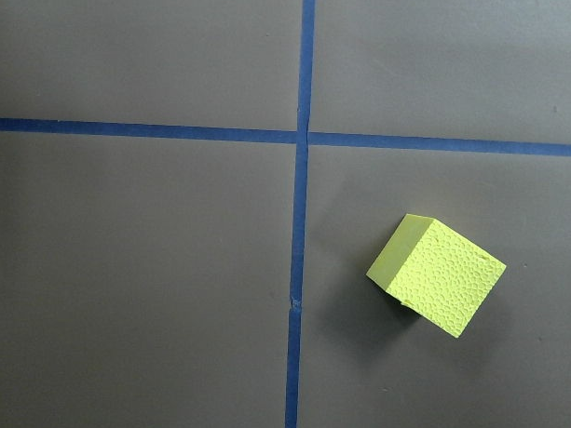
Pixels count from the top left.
(1) How far away from the viewer does the point at (50,330) sit, in cm?
Solution: Depth: 34.0 centimeters.
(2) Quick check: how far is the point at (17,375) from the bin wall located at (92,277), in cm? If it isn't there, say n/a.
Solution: n/a
(3) At which pixel can you see the yellow-green block, and how far away, in cm? If it isn't there, say n/a.
Solution: (437,273), 29.4 centimeters
(4) Please report the distance between the lens and the point at (444,233). [cm]
Solution: Depth: 29.2 centimeters.
